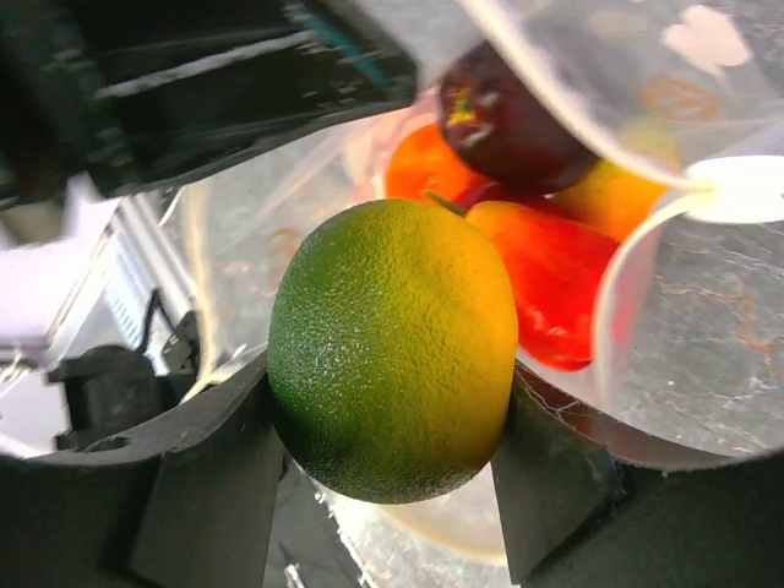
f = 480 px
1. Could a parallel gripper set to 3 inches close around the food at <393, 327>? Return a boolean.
True
